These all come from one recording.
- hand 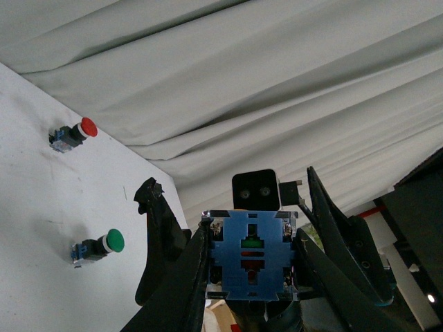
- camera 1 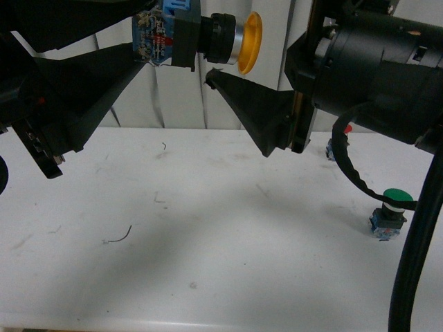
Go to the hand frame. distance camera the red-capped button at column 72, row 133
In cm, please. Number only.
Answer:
47.9
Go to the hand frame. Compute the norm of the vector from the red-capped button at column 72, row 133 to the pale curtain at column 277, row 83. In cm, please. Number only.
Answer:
46.5
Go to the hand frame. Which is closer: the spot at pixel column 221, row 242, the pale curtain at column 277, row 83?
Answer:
spot at pixel column 221, row 242
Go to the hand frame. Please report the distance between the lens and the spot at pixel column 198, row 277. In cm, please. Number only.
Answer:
7.5
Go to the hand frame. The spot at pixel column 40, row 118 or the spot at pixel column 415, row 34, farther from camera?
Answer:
spot at pixel column 415, row 34
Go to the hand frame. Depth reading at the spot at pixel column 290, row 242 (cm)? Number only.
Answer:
9.2
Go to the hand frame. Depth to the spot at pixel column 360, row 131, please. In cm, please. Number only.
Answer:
111.5
